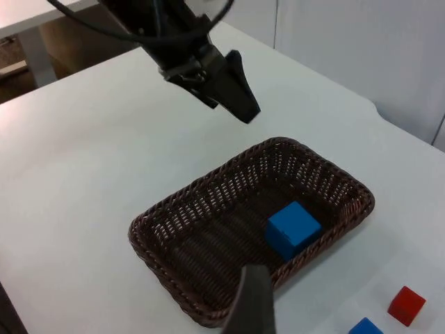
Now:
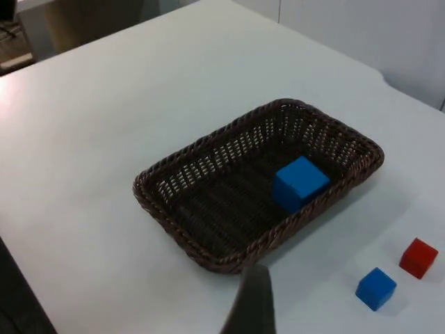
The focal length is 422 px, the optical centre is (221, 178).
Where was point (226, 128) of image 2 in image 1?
[221, 169]
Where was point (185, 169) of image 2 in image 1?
[181, 211]
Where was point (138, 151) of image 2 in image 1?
[134, 186]
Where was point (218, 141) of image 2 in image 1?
[213, 182]
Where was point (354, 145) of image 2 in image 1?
[345, 188]
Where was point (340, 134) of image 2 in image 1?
[332, 176]
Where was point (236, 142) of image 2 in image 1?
[231, 182]
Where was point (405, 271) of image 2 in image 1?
[393, 317]
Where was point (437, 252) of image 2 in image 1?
[424, 300]
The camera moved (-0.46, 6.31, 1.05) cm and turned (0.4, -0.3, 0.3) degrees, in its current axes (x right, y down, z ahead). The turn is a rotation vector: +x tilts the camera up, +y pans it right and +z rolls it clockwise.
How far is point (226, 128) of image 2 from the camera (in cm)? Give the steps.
Match in image 1: (221, 169)
Lens distortion: small
With the camera's turn undone = (221, 169) rotated by (-0.4, 0.3, -0.3) degrees = (223, 172)
Disparity in y = 172 - 128 = 44 px
Pixels from centre = 172 - 178 = -6 px
Depth = (focal length · move down - pixels from centre · move ahead) / disparity = (422 · 6.31 - (-6) · 1.05) / 44 = (2662.82 - (-6.3)) / 44 = 2669.12 / 44 = 60.7 cm
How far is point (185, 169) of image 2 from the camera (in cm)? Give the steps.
Match in image 1: (181, 211)
Lens distortion: small
With the camera's turn undone = (181, 211) rotated by (-0.4, 0.3, -0.3) degrees = (183, 214)
Disparity in y = 214 - 169 = 45 px
Pixels from centre = 214 - 178 = 36 px
Depth = (focal length · move down - pixels from centre · move ahead) / disparity = (422 · 6.31 - 36 · 1.05) / 45 = (2662.82 - 37.8) / 45 = 2625.02 / 45 = 58.3 cm
